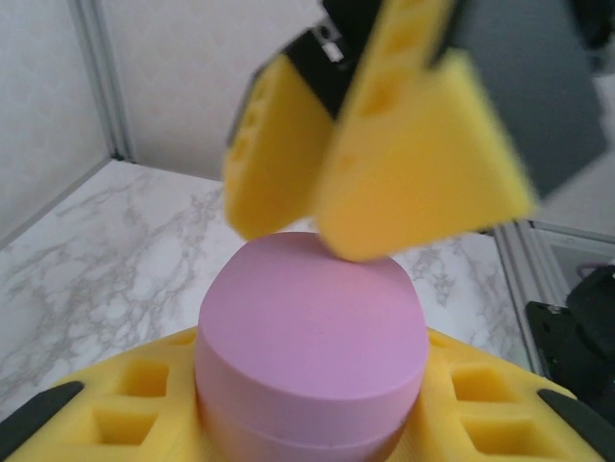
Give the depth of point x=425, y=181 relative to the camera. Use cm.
About 6.5 cm.
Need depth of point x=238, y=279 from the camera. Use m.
About 0.067 m.
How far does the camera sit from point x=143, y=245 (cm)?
About 53.8 cm.
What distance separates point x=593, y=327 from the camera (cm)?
About 37.4 cm.
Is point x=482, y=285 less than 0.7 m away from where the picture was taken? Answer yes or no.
Yes.
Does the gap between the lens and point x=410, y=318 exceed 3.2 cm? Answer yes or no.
Yes.
